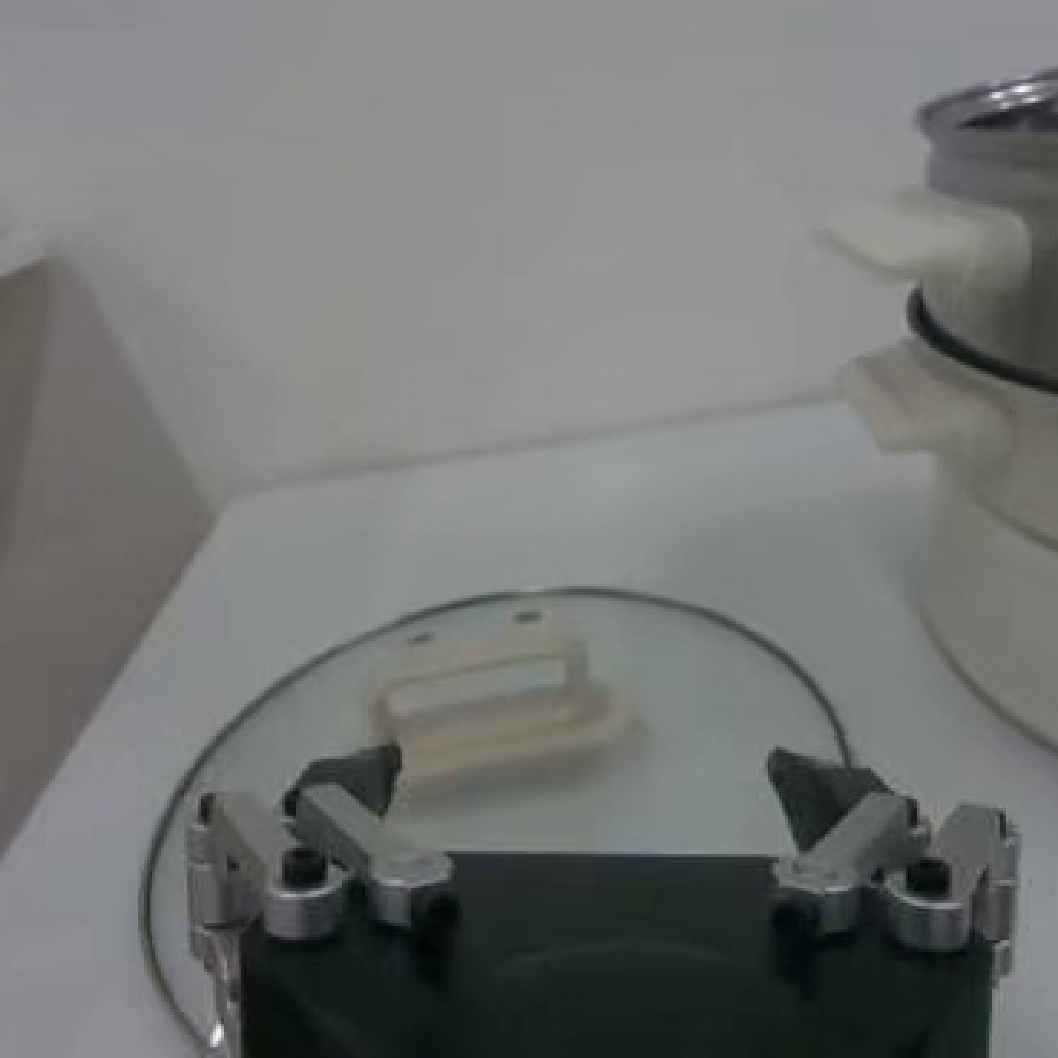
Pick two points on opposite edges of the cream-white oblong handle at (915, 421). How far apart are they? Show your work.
True size ≈ 3.7 cm
Edge pixels: (890, 454), (952, 377)
Size in pixels = √((952 - 890)² + (454 - 377)²) = 99 px
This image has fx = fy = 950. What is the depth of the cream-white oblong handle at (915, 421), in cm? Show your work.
Depth = focal length × true size / size in pixels = 950 × 3.7 / 99 = 35.5 cm
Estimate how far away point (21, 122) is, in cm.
61.4
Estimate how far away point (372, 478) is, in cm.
70.1
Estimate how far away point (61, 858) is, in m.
0.403
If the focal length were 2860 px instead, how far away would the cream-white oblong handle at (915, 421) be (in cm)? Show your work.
Depth = focal length × true size / size in pixels = 2860 × 3.7 / 99 = 106.9 cm
